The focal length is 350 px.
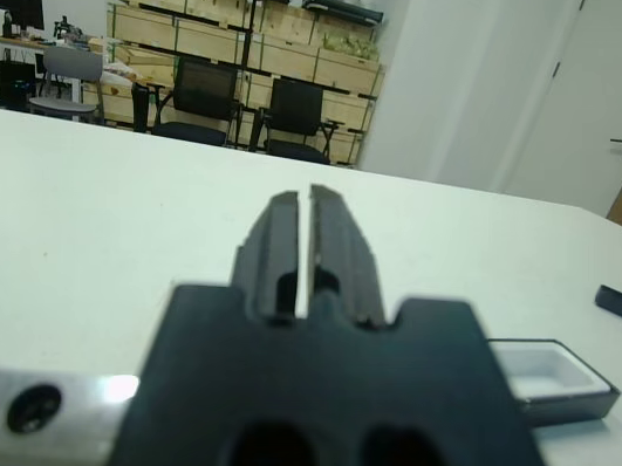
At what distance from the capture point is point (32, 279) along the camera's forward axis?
0.716ft

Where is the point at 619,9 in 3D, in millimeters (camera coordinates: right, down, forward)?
(1758, -1273, 1915)

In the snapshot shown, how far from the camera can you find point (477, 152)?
2585 mm

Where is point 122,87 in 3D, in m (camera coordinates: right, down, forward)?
(-1.166, -0.903, 2.091)

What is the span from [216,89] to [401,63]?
1.221 metres

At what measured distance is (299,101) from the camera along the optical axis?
225.2cm

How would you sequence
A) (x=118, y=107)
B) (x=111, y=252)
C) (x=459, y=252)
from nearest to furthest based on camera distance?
(x=111, y=252) < (x=459, y=252) < (x=118, y=107)

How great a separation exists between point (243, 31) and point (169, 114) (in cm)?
75.2

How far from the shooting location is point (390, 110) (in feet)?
7.914

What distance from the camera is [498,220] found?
561mm

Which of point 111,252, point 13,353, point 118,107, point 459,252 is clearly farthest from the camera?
point 118,107

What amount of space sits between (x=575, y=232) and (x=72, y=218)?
2.384ft

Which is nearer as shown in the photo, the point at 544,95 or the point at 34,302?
the point at 34,302

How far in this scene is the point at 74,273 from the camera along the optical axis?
0.766 ft

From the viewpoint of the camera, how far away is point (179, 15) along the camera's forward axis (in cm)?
222.7

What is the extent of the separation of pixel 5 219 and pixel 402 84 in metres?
2.455

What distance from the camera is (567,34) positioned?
7.400 feet

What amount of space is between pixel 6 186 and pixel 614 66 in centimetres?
274.7

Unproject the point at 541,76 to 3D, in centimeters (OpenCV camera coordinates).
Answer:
(157.9, -107.2, 237.1)

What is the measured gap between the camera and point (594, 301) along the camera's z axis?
37.4 cm

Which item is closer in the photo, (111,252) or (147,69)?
(111,252)

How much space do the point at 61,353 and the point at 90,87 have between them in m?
2.554

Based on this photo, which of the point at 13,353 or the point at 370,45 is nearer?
the point at 13,353
